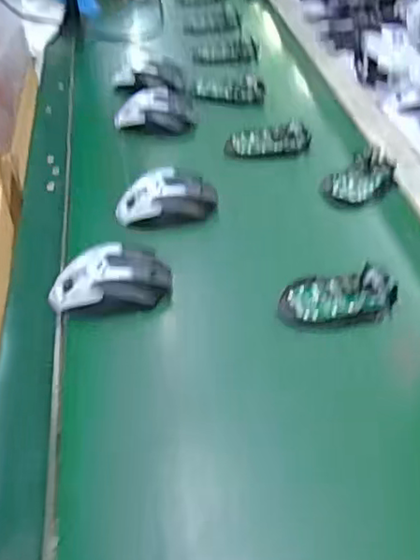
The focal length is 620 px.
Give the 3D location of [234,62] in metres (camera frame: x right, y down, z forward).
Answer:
(0.043, -0.365, 1.089)

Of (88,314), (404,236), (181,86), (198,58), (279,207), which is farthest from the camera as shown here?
(198,58)

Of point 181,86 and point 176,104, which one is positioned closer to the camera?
point 176,104

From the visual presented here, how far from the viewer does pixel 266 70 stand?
1087 mm

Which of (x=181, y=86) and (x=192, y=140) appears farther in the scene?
(x=181, y=86)

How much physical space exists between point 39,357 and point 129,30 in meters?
0.884

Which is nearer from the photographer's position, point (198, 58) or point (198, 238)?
point (198, 238)

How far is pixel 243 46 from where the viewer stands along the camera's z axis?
112.0 cm

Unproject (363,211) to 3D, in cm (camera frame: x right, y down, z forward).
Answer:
(18.1, -7.9, 72.8)

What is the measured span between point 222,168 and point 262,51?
403 millimetres

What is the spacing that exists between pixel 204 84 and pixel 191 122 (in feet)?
0.397

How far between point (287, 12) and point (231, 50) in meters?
0.264

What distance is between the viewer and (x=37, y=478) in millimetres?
451

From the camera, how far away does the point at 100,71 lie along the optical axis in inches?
42.77

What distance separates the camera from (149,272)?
1.993 feet

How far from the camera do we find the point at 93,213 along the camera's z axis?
2.424 ft

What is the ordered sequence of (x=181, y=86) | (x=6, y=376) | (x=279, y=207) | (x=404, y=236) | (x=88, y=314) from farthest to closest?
1. (x=181, y=86)
2. (x=279, y=207)
3. (x=404, y=236)
4. (x=88, y=314)
5. (x=6, y=376)

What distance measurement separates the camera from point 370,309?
0.589m

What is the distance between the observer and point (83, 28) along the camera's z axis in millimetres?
1269

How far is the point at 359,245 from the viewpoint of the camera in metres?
0.687

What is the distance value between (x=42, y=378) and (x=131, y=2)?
106.6cm

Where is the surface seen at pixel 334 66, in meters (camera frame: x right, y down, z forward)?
(0.214, -0.359, 1.087)

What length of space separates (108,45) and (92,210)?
1.815 ft
